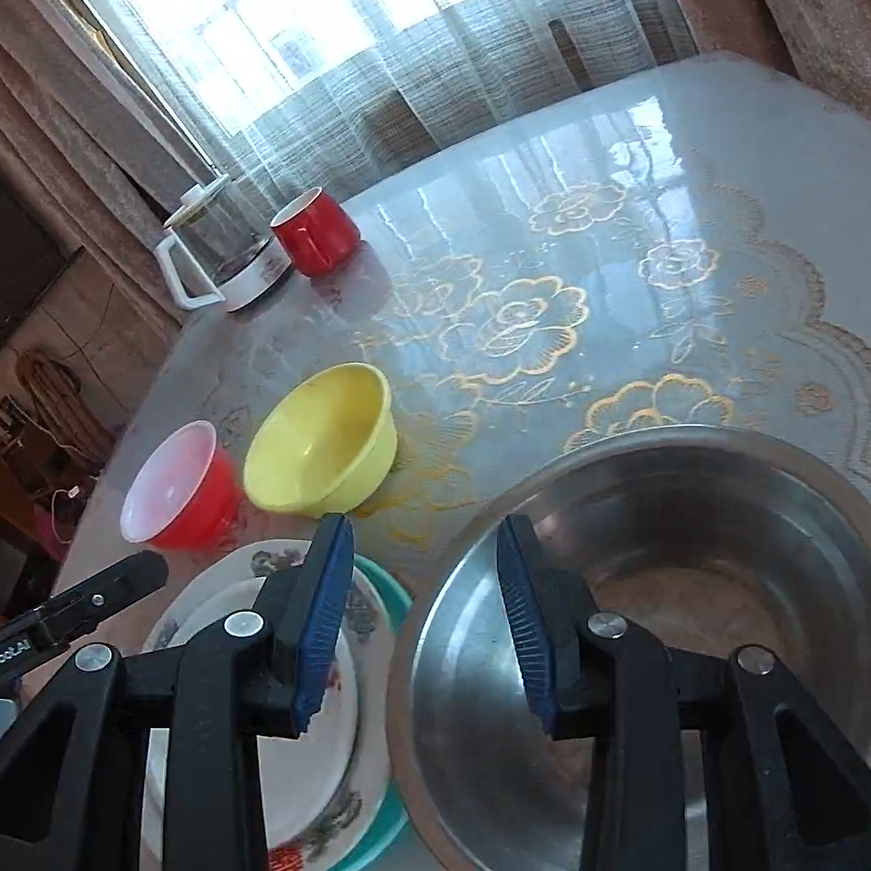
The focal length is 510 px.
[request] Given the steel bowl at (724, 539) and the yellow bowl at (326, 446), return the one closer to the camera.
[reply] The steel bowl.
[request] Planning a pinch grasp on the red mug at (312, 228): how wide is it?
[reply] ~8.5 centimetres.
[request] Depth to the red plastic bowl at (187, 464), please.
[reply] ~40.4 centimetres.
